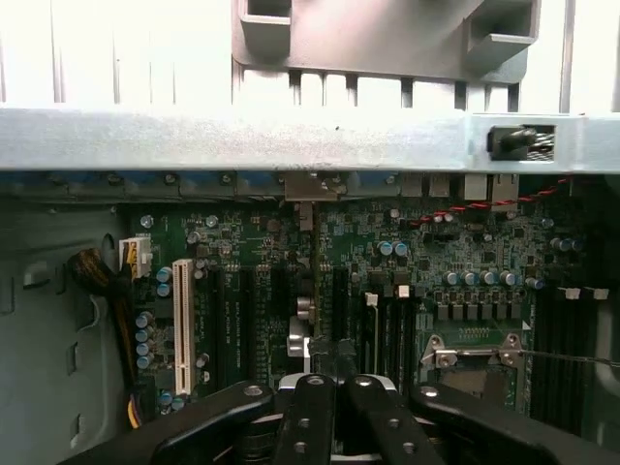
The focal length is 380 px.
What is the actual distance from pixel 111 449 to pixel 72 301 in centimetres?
14.2

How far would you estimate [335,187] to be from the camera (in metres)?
0.144

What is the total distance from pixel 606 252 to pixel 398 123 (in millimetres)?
248

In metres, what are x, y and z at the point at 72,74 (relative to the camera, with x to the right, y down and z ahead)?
(-0.158, -0.109, 0.251)

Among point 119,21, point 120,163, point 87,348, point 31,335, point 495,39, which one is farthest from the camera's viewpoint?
point 119,21

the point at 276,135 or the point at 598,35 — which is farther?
the point at 598,35

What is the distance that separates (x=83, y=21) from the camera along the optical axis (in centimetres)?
25.1

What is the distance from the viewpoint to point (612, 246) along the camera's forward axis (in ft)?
0.851

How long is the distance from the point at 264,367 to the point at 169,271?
91 millimetres

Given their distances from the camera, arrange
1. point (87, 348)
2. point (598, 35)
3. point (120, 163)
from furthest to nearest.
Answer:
point (598, 35) > point (87, 348) > point (120, 163)

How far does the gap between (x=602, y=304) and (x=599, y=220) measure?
6.0cm

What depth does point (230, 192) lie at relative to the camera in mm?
143

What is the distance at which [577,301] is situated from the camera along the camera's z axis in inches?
10.54

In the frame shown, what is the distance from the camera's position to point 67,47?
0.251m

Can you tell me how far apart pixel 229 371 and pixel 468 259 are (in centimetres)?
18.1

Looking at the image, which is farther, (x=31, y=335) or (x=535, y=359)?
(x=535, y=359)

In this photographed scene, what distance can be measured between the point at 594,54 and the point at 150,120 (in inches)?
12.77

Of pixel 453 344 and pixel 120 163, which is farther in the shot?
pixel 453 344

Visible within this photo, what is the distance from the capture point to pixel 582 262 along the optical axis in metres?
0.267

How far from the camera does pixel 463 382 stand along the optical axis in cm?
26.6

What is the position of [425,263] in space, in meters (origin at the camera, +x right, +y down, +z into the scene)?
(0.080, 0.018, 0.260)

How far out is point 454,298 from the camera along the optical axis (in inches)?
10.34

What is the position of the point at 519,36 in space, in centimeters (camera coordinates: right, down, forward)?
(13.3, -12.7, 23.8)
